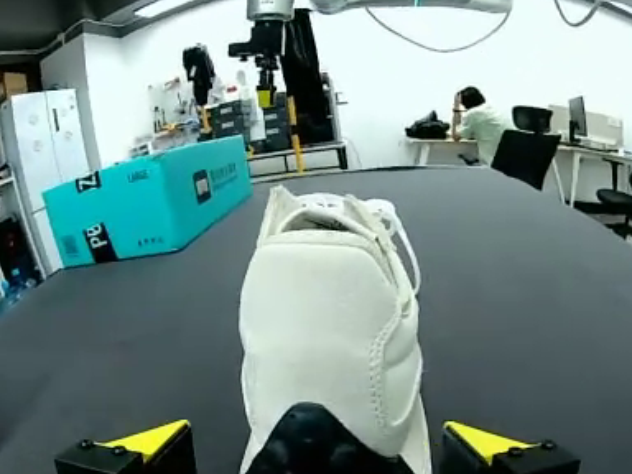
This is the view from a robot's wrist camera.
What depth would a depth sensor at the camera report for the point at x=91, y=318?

approximately 330 millimetres

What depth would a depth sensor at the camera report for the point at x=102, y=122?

approximately 2975 millimetres

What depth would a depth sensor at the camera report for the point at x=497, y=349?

approximately 211 millimetres

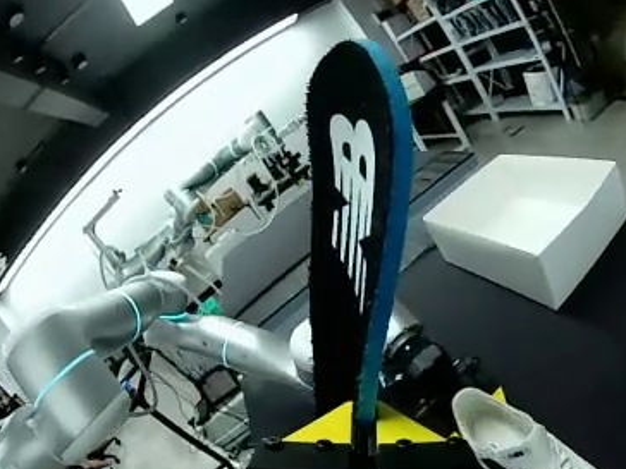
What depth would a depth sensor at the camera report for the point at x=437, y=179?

approximately 1397 millimetres

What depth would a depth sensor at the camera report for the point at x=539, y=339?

approximately 517 millimetres

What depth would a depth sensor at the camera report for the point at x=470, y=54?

approximately 3642 millimetres

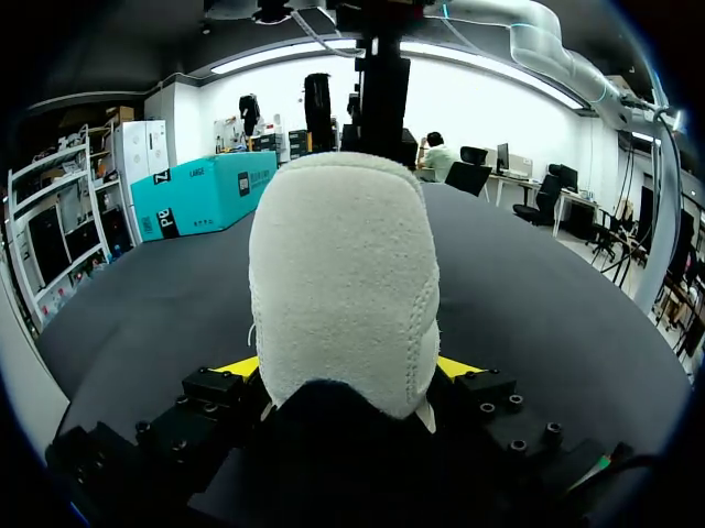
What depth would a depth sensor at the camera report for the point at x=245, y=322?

approximately 179 millimetres

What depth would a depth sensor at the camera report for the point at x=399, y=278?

approximately 63 millimetres

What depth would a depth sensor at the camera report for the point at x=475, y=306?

approximately 187 millimetres

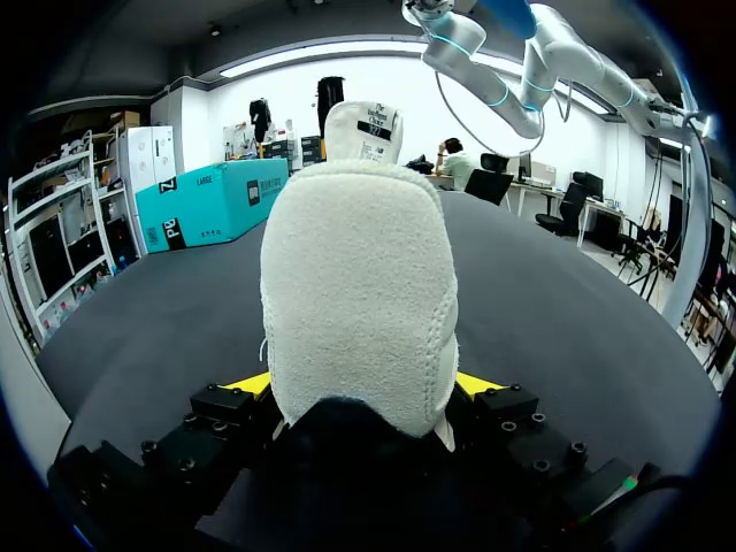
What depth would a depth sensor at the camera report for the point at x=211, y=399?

approximately 60 millimetres

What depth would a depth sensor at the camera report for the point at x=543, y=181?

approximately 2783 millimetres

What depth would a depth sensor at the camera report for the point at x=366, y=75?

approximately 2329 millimetres

